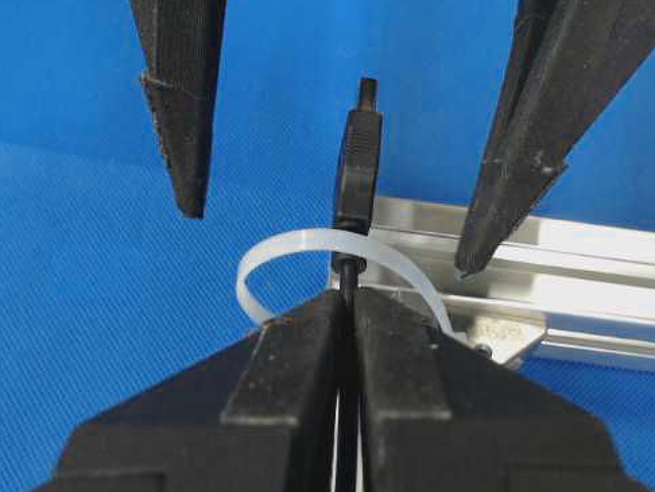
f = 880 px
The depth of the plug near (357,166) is 166 mm.
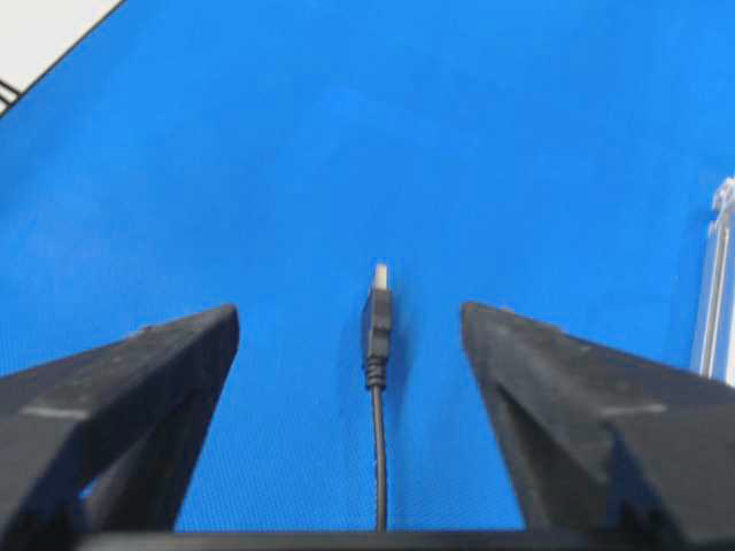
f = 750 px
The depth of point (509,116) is 333 mm.
